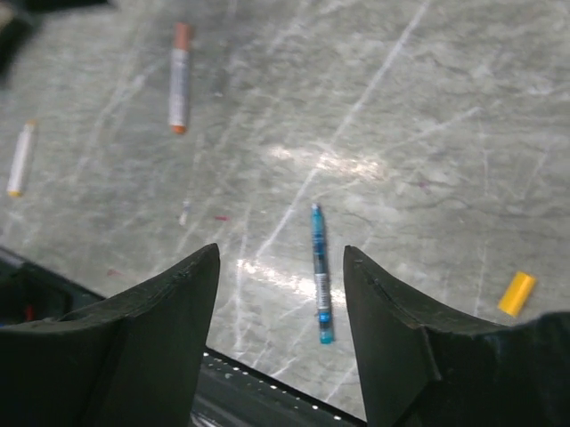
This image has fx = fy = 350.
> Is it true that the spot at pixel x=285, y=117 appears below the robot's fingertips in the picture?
No.
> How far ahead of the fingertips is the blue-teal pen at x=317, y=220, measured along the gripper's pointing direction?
0.110 m.
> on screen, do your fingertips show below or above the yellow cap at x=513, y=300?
Above.
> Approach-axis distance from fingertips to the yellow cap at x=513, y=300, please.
0.027 m.
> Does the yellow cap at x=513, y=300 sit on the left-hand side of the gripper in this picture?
No.
